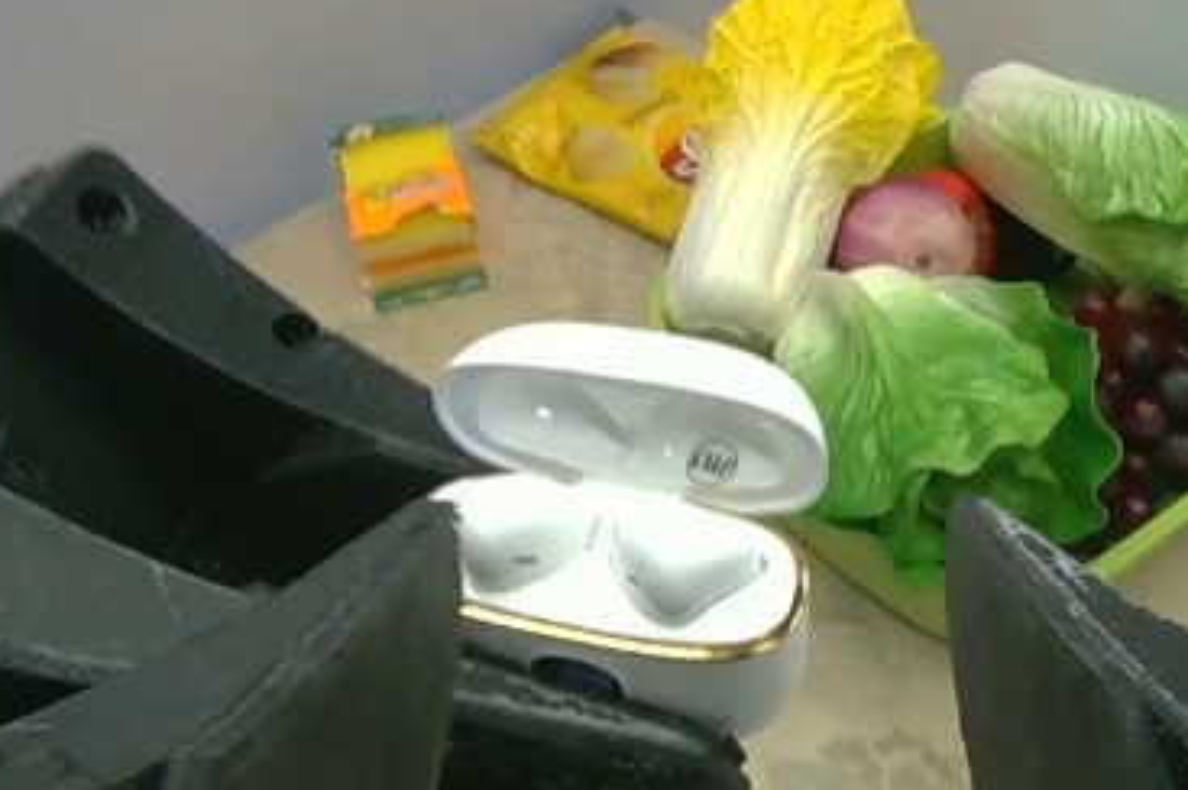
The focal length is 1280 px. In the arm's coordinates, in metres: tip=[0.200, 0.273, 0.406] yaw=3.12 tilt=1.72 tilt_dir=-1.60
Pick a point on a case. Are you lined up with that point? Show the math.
Case: pixel (626, 552)
Spot straight below the gripper: (701, 560)
Gap right in the picture ≈ -0.009 m
Gap up in the picture ≈ 0.003 m
Picture right, in the arm's axes = (cos(yaw), sin(yaw)) = (cos(3.12), sin(3.12)) = (-1.000, 0.022)
Picture up, in the arm's axes = (-sin(yaw), cos(yaw)) = (-0.022, -1.000)
Move = gap right × picture right + gap up × picture up = -0.009 × (-1.000, 0.022) + 0.003 × (-0.022, -1.000) = (0.009, -0.003) m
Goal = tip + move = (0.200, 0.273) + (0.009, -0.003) = (0.209, 0.270) m
Distance to move = √(0.009² + (-0.003)²) = 0.009 m
Lined up (within 0.02 m)? 0.009 < 0.02, so yes
